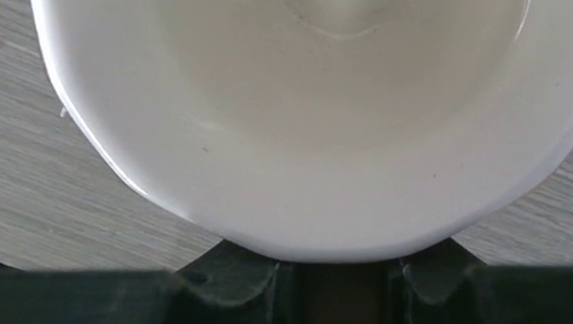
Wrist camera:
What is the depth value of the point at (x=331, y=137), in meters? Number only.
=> 0.092
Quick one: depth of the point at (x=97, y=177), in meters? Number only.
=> 0.242
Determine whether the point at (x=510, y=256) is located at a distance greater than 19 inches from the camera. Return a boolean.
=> false
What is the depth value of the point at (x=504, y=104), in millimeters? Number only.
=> 79
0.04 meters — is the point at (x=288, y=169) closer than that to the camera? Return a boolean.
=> false
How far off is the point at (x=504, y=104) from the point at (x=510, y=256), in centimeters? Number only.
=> 15.9
